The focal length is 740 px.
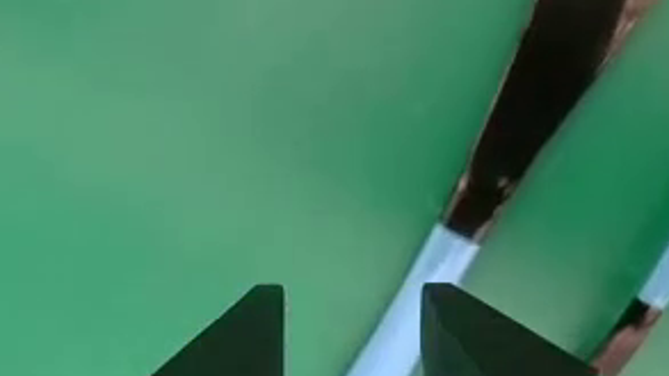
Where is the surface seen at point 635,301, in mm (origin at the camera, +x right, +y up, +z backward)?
(54, -21, -136)

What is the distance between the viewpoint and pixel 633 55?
0.417ft

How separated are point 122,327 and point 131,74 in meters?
0.06

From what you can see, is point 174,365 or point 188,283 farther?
point 188,283

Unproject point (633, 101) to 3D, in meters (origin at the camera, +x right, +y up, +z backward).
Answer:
(0.051, 0.015, -0.129)

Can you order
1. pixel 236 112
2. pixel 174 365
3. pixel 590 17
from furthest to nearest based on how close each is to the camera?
pixel 236 112 > pixel 590 17 > pixel 174 365

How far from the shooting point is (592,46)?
12.8 centimetres

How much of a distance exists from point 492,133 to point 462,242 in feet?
0.07

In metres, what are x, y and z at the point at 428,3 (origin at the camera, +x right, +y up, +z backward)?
(0.017, 0.033, -0.135)

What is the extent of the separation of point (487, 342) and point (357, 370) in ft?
0.23

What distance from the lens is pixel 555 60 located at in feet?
0.43

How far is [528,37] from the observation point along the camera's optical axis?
0.13m

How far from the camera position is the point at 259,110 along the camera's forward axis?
148 mm

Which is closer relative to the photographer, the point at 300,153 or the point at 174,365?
the point at 174,365

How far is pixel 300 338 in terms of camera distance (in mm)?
157

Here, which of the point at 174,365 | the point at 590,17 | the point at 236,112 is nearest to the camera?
the point at 174,365

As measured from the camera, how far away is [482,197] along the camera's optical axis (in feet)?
0.46

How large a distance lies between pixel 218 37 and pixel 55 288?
0.240 ft

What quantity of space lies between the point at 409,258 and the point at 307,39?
1.85 inches

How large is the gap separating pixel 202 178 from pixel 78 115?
3.2 centimetres

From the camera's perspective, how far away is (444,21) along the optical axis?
0.14 m

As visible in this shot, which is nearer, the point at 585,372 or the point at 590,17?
the point at 585,372

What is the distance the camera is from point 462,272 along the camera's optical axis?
5.65 inches
